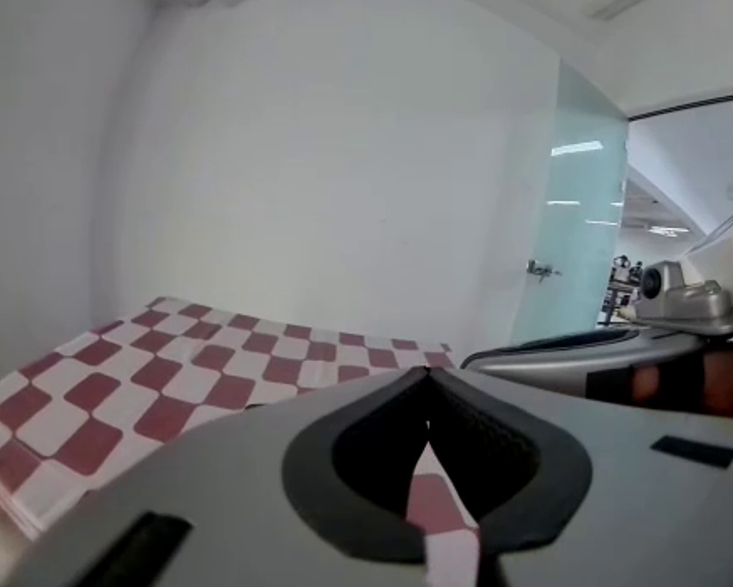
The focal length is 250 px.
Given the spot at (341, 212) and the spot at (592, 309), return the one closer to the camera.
The spot at (341, 212)
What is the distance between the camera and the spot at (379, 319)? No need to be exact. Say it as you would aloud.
Fifty-one inches
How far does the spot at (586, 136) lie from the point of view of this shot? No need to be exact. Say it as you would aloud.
Forty inches
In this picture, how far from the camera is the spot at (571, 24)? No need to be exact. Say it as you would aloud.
Thirty-five inches
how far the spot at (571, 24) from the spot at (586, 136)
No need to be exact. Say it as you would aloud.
Forty-nine inches
